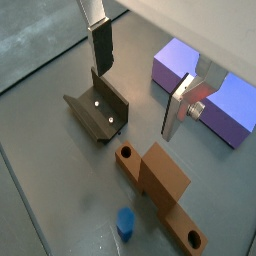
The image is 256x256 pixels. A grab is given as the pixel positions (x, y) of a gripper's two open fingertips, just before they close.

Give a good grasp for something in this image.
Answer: [[109, 225], [141, 227]]

